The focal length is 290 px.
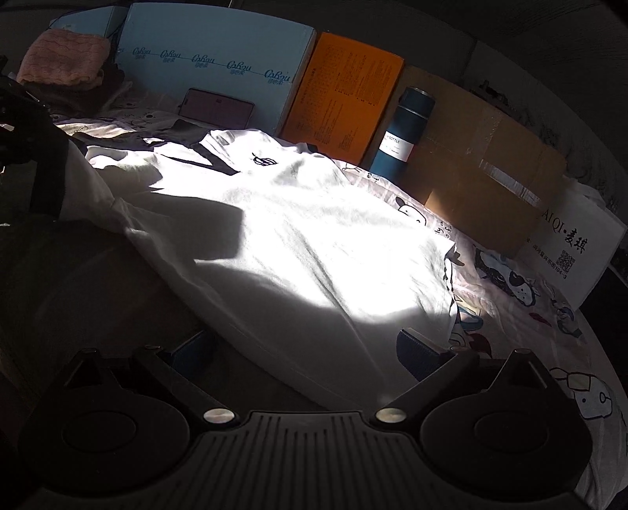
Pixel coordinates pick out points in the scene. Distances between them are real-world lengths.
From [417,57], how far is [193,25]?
385.9 centimetres

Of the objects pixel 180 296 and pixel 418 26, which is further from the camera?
pixel 418 26

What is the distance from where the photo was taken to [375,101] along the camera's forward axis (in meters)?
0.536

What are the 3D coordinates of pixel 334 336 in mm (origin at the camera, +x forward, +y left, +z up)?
(173, -19, -46)

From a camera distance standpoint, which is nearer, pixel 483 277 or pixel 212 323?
pixel 212 323

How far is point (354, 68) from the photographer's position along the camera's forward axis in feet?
1.706

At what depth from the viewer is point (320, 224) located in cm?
29.1

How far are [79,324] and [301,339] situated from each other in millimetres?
127

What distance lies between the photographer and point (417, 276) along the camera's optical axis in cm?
27.2

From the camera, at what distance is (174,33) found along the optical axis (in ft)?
1.510

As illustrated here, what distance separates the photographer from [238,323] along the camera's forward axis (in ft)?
0.518

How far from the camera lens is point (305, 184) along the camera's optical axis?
367 millimetres

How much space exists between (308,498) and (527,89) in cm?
477.6

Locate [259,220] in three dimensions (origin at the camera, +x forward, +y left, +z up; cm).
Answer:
(25.0, 3.8, 3.5)

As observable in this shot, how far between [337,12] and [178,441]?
4.577 meters

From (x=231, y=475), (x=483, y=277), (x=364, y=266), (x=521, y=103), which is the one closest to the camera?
(x=231, y=475)

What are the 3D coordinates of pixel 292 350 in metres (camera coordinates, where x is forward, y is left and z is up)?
(0.160, 0.006, -0.050)

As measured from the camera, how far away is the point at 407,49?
302.3 centimetres

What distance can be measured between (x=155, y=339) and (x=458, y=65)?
4458 millimetres

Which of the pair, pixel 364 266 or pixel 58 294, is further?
pixel 364 266

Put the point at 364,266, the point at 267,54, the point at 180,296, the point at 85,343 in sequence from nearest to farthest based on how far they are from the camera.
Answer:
the point at 85,343 < the point at 180,296 < the point at 364,266 < the point at 267,54

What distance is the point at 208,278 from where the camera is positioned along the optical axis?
0.526ft

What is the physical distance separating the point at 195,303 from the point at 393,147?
18.65 inches
